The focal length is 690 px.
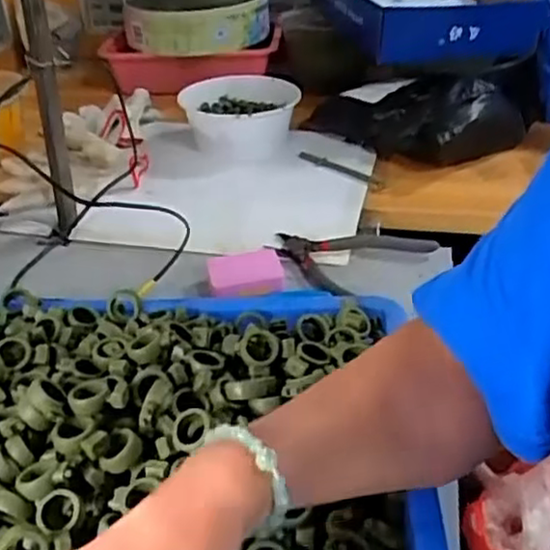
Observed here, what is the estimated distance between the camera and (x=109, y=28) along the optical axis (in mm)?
1534

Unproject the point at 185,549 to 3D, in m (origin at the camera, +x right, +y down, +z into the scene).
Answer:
(-0.036, 0.110, 0.279)

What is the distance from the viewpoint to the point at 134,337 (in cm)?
50.0

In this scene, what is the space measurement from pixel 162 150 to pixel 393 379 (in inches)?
28.61

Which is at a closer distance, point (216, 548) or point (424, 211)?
point (216, 548)

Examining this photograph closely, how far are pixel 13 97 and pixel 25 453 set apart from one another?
65.7 cm

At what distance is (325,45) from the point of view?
1.109 meters

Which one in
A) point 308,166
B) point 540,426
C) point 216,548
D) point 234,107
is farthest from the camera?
point 234,107

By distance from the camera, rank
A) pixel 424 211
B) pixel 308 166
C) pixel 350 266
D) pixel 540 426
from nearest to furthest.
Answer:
pixel 540 426 < pixel 350 266 < pixel 424 211 < pixel 308 166

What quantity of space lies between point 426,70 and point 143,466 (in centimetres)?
77.2

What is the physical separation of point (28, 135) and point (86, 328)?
0.604 m

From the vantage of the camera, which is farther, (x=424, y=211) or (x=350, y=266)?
(x=424, y=211)

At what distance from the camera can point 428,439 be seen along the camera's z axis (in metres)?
0.365

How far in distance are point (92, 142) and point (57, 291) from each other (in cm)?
28.8

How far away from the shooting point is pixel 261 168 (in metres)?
0.925

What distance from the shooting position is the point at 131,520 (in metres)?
0.292

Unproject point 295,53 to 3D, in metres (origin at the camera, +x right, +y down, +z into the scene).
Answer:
(0.034, -0.364, 1.120)

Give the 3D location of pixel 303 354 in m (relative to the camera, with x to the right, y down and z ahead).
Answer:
(0.020, 0.055, 0.483)

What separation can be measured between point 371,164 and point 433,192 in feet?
0.345

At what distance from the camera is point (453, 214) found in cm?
84.0

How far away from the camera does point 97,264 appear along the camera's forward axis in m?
0.784

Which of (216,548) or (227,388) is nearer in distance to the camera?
(216,548)

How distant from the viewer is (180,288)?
0.743 meters
